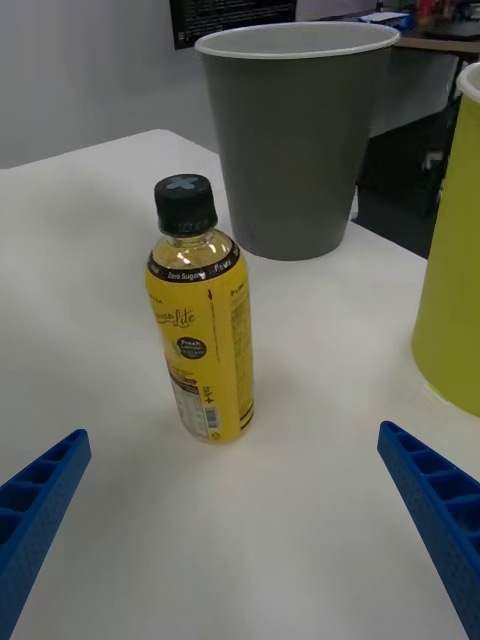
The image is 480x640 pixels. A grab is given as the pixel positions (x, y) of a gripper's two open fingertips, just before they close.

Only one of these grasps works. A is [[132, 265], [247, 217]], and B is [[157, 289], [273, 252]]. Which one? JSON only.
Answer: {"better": "A", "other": "misses"}

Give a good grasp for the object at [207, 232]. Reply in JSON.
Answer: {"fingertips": [[125, 241], [252, 243]]}

